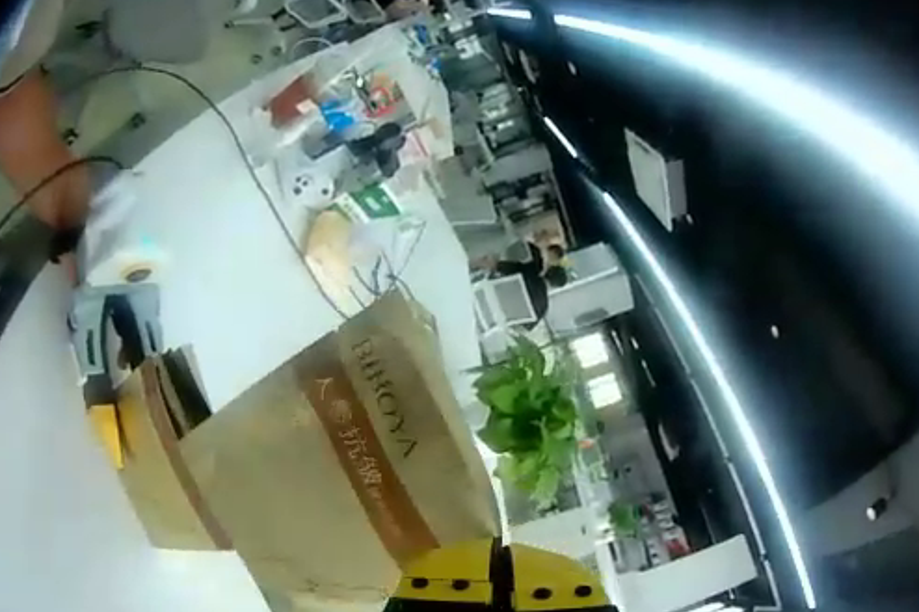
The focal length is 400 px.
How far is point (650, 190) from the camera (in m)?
3.784
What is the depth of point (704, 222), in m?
3.290
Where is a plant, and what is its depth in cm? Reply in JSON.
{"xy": [527, 395], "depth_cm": 80.6}
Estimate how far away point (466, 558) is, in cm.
9.2
